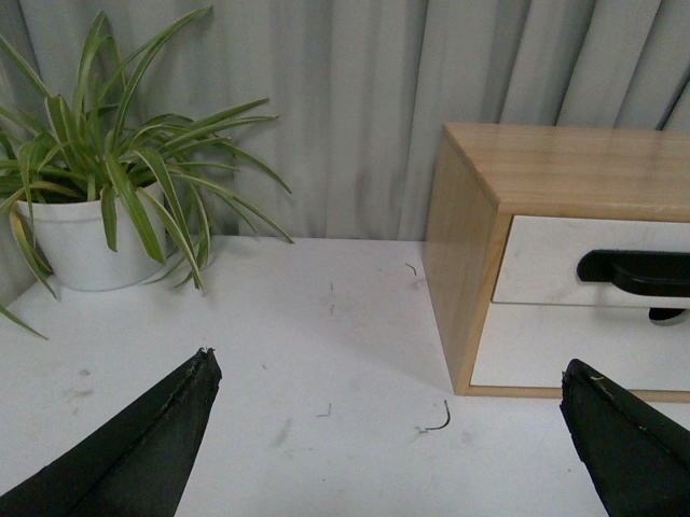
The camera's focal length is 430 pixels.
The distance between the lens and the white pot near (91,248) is 20.4 inches.
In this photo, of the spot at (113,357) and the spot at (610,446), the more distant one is the spot at (113,357).
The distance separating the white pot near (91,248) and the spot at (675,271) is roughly 23.5 inches.
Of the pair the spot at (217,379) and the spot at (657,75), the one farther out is the spot at (657,75).
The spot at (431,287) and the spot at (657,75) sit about 15.4 inches from each other.
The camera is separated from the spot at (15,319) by 19.4 inches.
